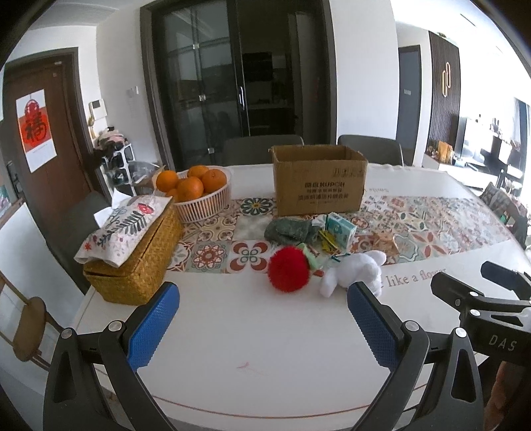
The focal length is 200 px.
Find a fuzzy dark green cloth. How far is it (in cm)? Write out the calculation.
Pixel: (286, 231)
Edge pixels: (266, 228), (317, 235)
Apparent size = sqrt((317 - 266)**2 + (235 - 228)**2) = 51 px
Actual size ~ 11.6 cm
Depth = focal length * actual size / apparent size = 200 * 11.6 / 51 = 45.5 cm
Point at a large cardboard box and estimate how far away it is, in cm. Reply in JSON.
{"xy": [316, 178], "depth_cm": 47.0}
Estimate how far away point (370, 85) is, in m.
1.198
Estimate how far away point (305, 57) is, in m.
1.287
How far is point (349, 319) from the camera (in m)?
0.295
